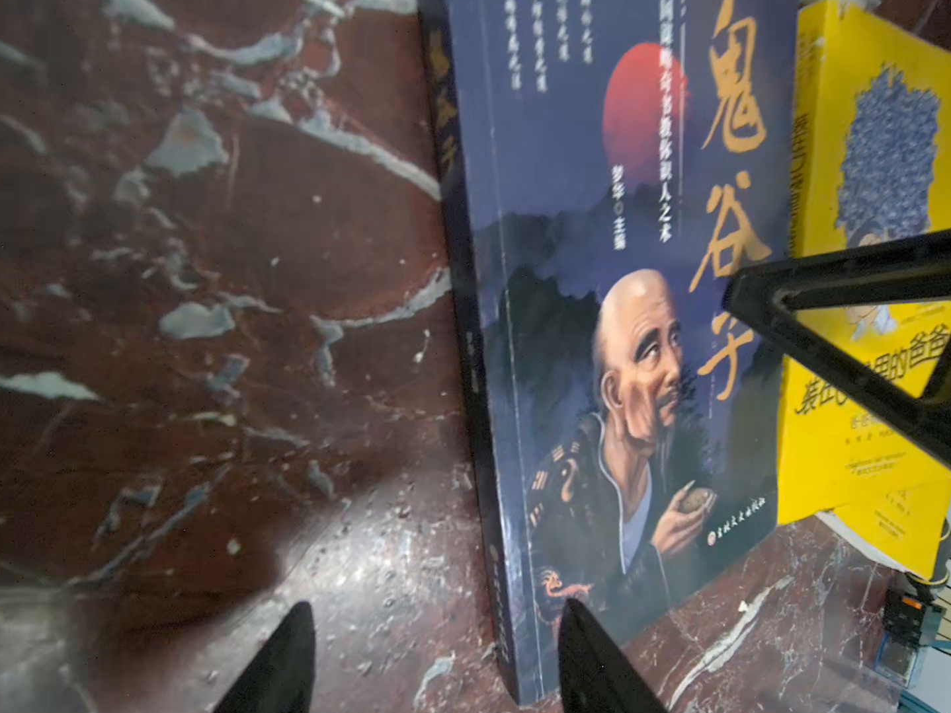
Input: Work out how far the navy book @ (x=611, y=83) is from the camera's viewpoint. Use a full sentence.
Output: The navy book @ (x=611, y=83) sits 12cm from the camera.
Input: After going 31cm forward, am I still short of the bright yellow book @ (x=884, y=89)? Write 1 for yes and 0 for no.
Output: 0
Input: am i left of the navy book @ (x=611, y=83)
Write 1 for yes and 0 for no.
Output: 1
Input: Is the bright yellow book @ (x=884, y=89) leftward or rightward of the gripper? Use a full sentence.
Output: The side of the gripper that the bright yellow book @ (x=884, y=89) is on is the right.
